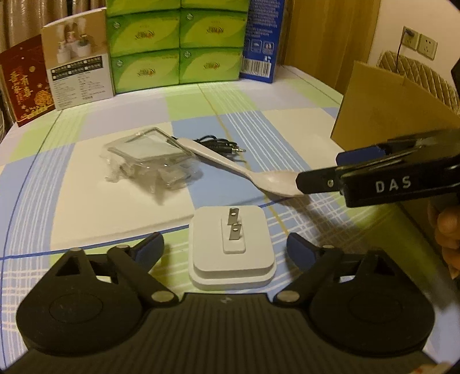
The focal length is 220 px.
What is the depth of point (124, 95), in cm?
35.9
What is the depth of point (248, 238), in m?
0.146
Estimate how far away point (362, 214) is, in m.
0.200
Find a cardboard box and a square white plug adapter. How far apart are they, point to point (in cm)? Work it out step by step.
Cardboard box: at (149, 69), depth ~ 35.1 cm
Square white plug adapter: at (230, 248), depth ~ 13.6 cm
Gap in the image plane ~ 29.9 cm
Depth gap = 35.1 - 13.6 = 21.5 cm
Distance = sqrt(gap in the image plane**2 + depth gap**2) = sqrt(29.9**2 + 21.5**2) = 36.8 cm
